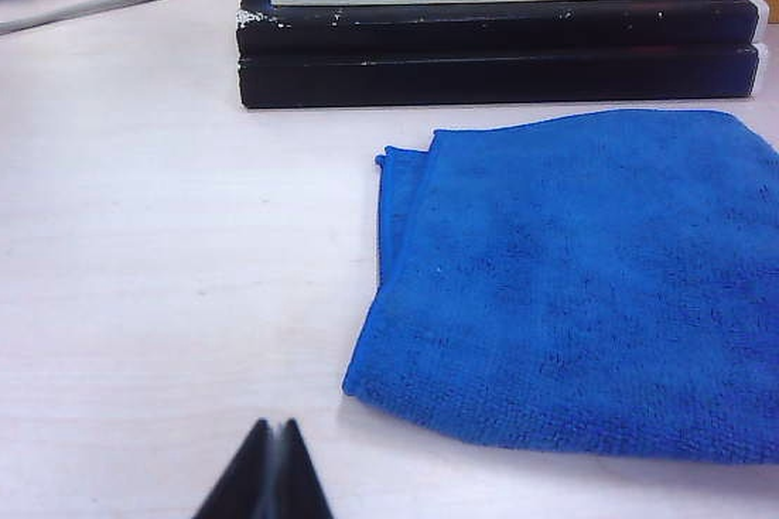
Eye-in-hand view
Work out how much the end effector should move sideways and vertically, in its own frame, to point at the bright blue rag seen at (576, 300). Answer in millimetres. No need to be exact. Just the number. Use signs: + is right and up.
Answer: (92, -74)
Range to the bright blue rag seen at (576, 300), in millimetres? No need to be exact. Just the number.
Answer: 228
